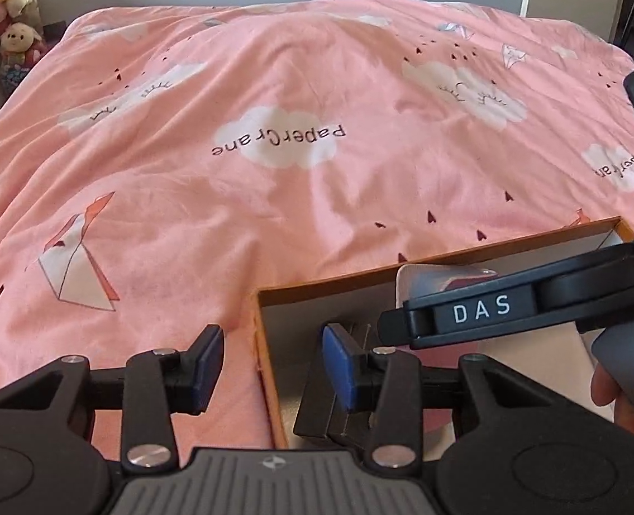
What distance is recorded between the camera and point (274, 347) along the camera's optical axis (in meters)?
0.268

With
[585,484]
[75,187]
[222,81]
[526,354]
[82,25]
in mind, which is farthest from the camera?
[82,25]

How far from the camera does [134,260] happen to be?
30.6cm

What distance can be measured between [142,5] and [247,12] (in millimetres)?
1043

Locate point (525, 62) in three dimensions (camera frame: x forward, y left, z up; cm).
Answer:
(76.5, -47.4, 41.9)

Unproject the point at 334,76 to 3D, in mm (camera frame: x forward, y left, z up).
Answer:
(553, -29, 256)

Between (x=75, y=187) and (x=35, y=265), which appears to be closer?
(x=35, y=265)

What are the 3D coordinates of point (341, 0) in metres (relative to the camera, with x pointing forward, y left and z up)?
(0.992, -0.083, 0.702)

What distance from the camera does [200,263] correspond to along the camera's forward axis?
1.036 ft

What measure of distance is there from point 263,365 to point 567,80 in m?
0.875

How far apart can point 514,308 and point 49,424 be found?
12.7cm

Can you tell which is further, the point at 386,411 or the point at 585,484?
the point at 386,411

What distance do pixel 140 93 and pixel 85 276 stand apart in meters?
0.365

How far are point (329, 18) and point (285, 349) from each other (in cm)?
56.1

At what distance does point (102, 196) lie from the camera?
13.92 inches

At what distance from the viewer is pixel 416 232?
0.428 meters

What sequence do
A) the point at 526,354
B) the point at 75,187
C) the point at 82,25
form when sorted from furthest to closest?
the point at 82,25, the point at 75,187, the point at 526,354

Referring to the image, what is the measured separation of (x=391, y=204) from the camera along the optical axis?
17.70 inches

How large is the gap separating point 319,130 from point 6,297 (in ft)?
1.343

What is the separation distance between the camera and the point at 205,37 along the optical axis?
61.0 cm

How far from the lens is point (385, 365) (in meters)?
0.105

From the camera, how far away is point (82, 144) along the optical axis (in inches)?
16.73

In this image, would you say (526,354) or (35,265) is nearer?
(35,265)
